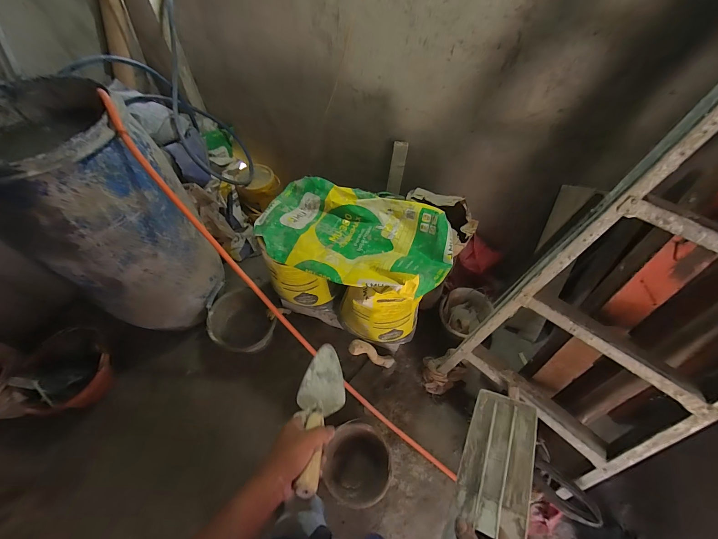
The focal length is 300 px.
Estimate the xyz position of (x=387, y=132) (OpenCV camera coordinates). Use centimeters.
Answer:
(11.4, -55.8, 123.4)

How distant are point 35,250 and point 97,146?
0.37 metres

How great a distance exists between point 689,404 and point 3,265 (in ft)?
7.80

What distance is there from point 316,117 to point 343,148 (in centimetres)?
16.9

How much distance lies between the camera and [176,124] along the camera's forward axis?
1211 mm

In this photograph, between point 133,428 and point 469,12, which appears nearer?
point 469,12

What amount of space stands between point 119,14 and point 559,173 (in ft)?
5.81

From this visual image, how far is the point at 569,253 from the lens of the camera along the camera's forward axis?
758mm

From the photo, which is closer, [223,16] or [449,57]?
[449,57]

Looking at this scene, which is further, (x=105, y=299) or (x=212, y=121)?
(x=212, y=121)

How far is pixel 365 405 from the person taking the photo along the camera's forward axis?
4.109 ft

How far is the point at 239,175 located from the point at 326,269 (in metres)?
0.93

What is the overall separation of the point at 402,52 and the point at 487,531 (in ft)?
4.09

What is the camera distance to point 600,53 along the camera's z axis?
0.84 meters

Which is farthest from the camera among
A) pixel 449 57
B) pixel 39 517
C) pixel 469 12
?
pixel 39 517

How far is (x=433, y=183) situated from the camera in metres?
1.31

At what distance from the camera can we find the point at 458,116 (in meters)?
1.10

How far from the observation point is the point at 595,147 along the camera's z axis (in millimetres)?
1012

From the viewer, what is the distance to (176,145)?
3.988 feet

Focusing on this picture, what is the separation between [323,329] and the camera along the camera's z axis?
57.68 inches

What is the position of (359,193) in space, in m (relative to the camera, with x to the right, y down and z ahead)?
(0.001, -0.272, 1.082)

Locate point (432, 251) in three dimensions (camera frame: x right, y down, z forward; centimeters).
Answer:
(23.5, -5.7, 96.4)

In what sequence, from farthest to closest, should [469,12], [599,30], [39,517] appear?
[39,517] → [469,12] → [599,30]
